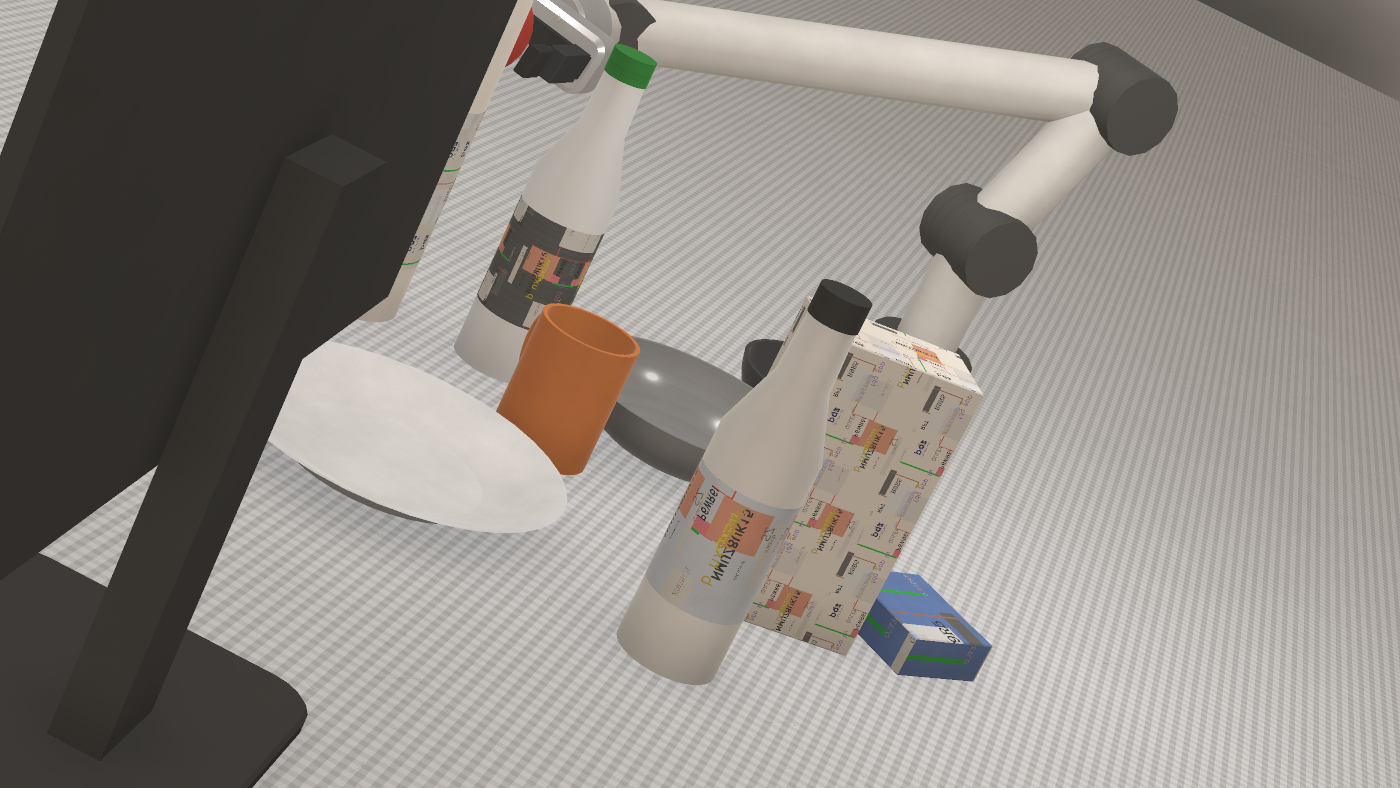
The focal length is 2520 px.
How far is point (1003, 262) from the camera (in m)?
2.02
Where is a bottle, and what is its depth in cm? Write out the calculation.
Location: (556, 221)
Opposite edges: (489, 375), (638, 50)
Apparent size = sqrt((638 - 489)^2 + (375 - 50)^2) = 358 px
True size: about 23.6 cm
Distance = focal length * true size / apparent size = 2520 * 23.6 / 358 = 166.1 cm
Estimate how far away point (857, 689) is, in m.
1.47
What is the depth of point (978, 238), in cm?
199.6
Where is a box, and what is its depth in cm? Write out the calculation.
Location: (922, 632)
Opposite edges: (878, 595), (965, 680)
Apparent size = sqrt((965 - 878)^2 + (680 - 595)^2) = 122 px
True size: about 7.6 cm
Distance = focal length * true size / apparent size = 2520 * 7.6 / 122 = 157.0 cm
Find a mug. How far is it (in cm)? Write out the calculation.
Location: (568, 382)
Opposite edges: (517, 365), (611, 409)
Apparent size = sqrt((611 - 517)^2 + (409 - 365)^2) = 104 px
True size: about 6.4 cm
Distance = focal length * true size / apparent size = 2520 * 6.4 / 104 = 155.1 cm
